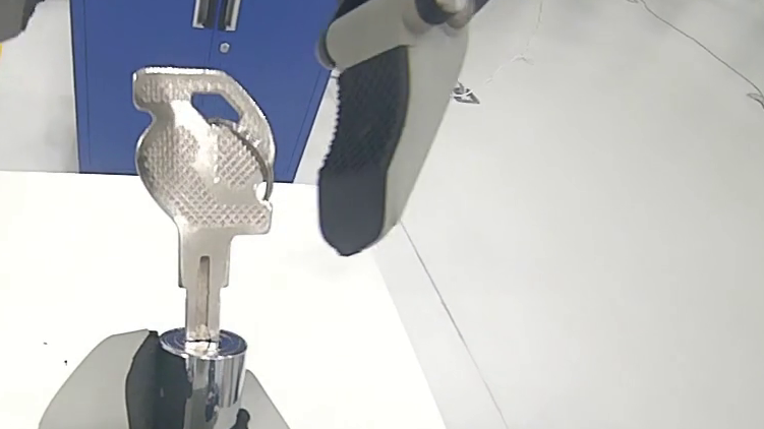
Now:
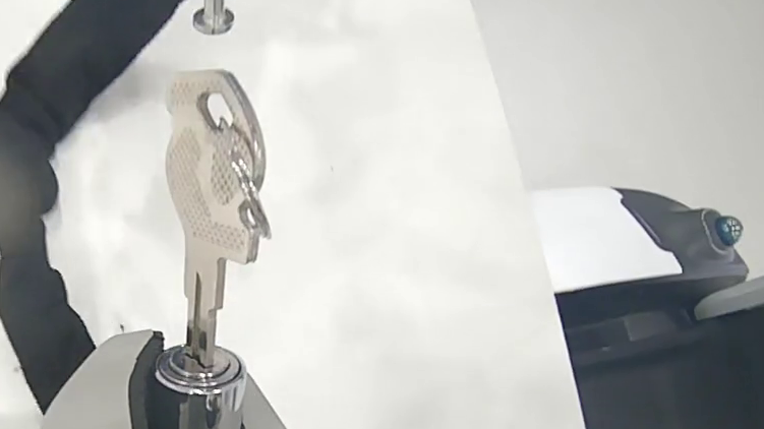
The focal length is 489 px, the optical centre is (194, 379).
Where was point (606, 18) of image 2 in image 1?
[563, 294]
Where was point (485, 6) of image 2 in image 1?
[458, 293]
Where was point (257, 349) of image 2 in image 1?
out of view
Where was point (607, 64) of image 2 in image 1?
[571, 330]
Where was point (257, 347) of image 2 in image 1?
out of view
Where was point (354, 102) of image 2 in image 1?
out of view
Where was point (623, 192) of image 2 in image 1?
out of view
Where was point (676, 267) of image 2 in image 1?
out of view
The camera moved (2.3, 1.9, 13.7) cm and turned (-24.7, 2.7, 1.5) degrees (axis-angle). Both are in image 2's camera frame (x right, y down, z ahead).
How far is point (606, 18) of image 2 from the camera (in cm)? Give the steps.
Same point in image 1: (563, 294)
Lens distortion: too large to triangulate
Depth ~ 112.6 cm
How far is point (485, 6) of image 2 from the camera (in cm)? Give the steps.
Same point in image 1: (458, 293)
Lens distortion: too large to triangulate
Depth ~ 106.1 cm
